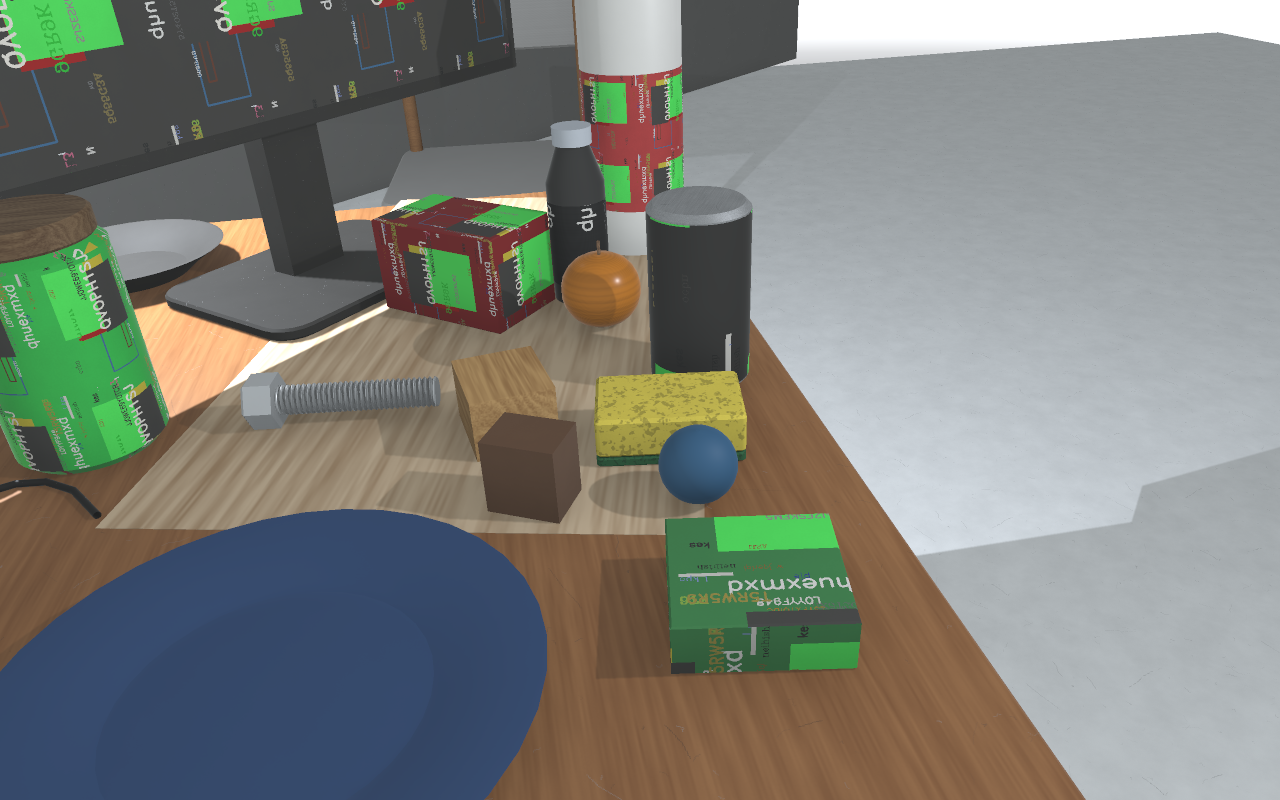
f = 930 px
Question: I'd like the distance from the camera to the can at (699, 280). (in inches) No need to be exact.
Answer: 22

Question: Which is the more distant of the bolt at (283, 400) and the spot at pixel (279, 146)?
Answer: spot at pixel (279, 146)

Question: is the ball at (698, 464) behind the spot at pixel (589, 661) depth-wise
Answer: yes

Question: what depth is the spot at pixel (707, 253) at
(in inches) No need to be exact.
Answer: 22

Question: Tell me the depth offset from the sponge at (663, 410) to the spot at pixel (1155, 191). (in inches) No need to be exact.
Answer: 99

Question: Using depth, how far is the bolt at (283, 400) from the spot at pixel (279, 146) (inches)? No need to be exact.
Answer: 11

Question: The spot at pixel (719, 479) and the spot at pixel (839, 611): which of them is farther from the lens?
Answer: spot at pixel (719, 479)

